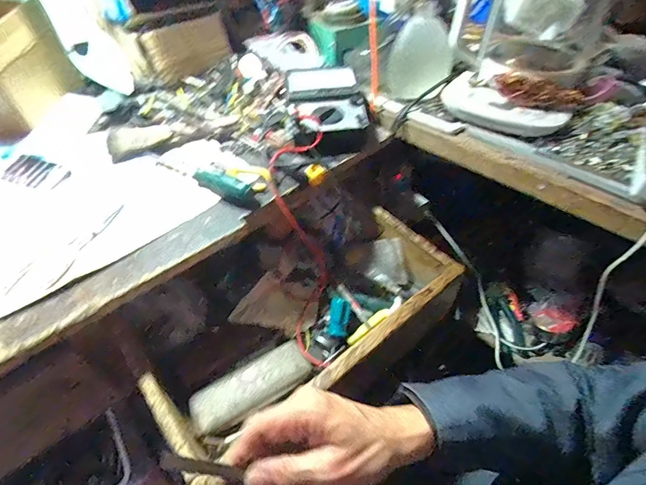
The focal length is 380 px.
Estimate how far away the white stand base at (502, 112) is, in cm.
52.9
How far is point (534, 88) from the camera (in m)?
0.490
